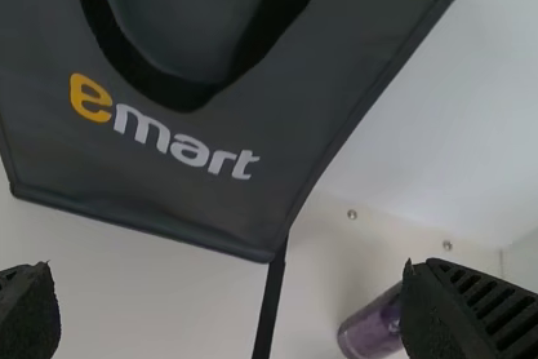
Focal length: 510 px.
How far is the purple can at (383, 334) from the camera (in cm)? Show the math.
Real span ≈ 5.3 cm
Edge pixels: (365, 307), (395, 352)
Span in the image = √((395 − 365)² + (352 − 307)²) = 54 px
Distance from the camera = focal length × real span / span in the image = 510 × 5.3 / 54 = 50.1 cm
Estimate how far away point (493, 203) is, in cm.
61.8
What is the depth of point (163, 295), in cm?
53.4
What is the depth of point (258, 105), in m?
0.348
